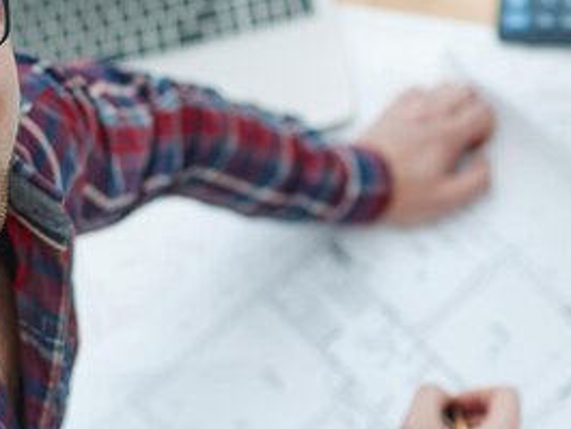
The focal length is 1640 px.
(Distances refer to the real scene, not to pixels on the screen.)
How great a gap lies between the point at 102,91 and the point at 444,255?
0.29 metres

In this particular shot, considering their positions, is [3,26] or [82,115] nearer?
[3,26]

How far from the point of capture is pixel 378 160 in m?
1.26

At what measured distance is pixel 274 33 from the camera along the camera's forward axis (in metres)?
1.35

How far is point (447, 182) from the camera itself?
1265 millimetres

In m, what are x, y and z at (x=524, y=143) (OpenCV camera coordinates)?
(0.18, -0.06, 1.28)

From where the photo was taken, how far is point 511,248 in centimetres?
125

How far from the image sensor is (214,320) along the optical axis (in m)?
1.27

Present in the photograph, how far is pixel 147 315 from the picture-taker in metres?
1.28

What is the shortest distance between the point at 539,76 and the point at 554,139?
7 centimetres

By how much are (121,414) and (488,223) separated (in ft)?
1.03

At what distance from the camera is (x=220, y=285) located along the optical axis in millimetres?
1284

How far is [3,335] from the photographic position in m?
1.15

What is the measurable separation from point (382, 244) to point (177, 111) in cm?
20

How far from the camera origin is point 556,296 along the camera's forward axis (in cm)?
122

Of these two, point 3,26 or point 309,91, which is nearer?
point 3,26

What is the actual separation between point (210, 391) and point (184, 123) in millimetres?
202

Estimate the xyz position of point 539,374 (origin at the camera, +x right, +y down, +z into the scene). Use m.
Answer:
(0.18, 0.12, 1.20)

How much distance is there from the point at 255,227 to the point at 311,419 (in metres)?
0.17

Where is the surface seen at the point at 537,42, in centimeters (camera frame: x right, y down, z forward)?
(20, -14, 131)
